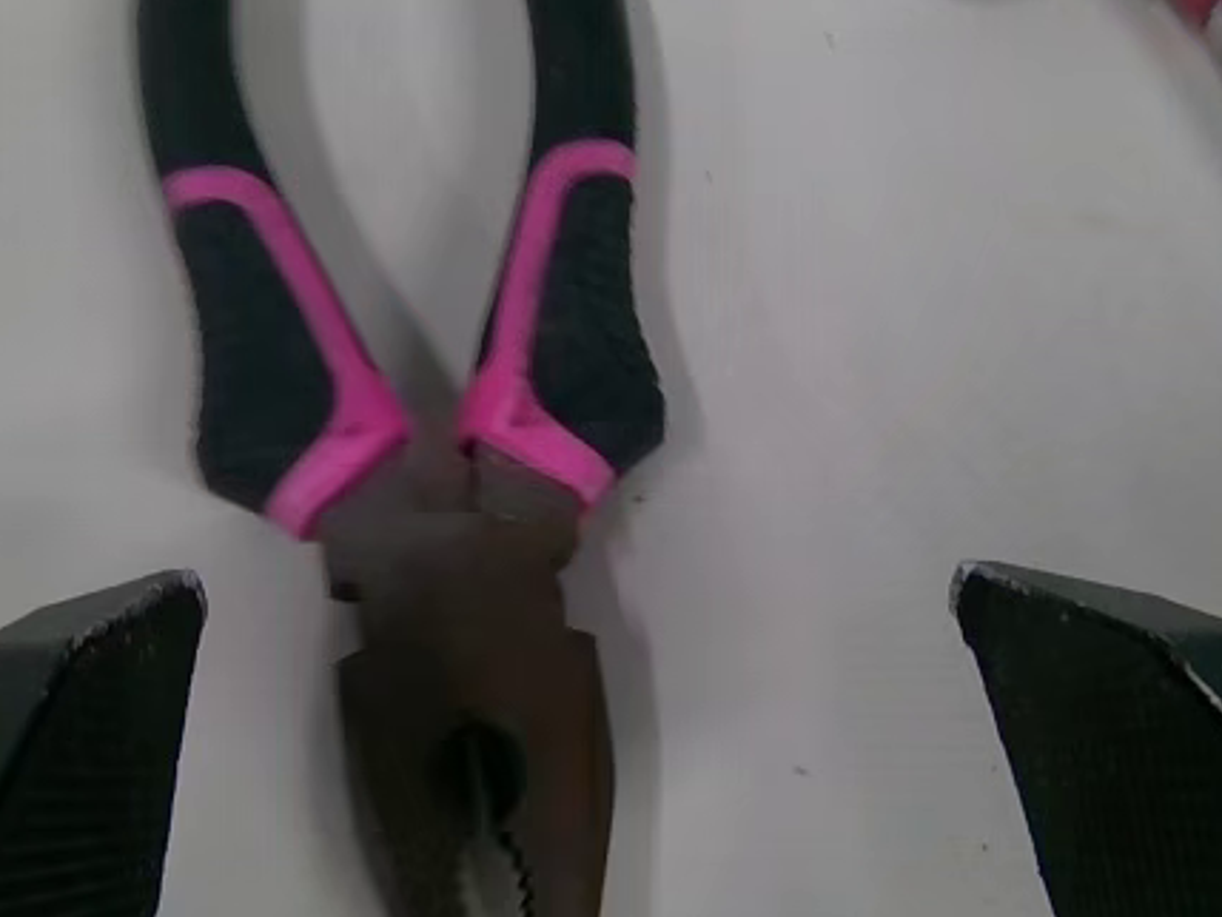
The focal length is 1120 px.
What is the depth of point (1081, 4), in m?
0.166
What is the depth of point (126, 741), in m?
0.082
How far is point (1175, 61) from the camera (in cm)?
16.4
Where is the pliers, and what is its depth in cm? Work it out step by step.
Position in the image: (477, 747)
Edges: (197, 459), (663, 418)
Span in the image = √((663 - 197)² + (459 - 418)²) = 468 px
Actual span ≈ 4.9 cm
Depth = focal length × actual span / span in the image = 1120 × 4.9 / 468 = 11.7 cm
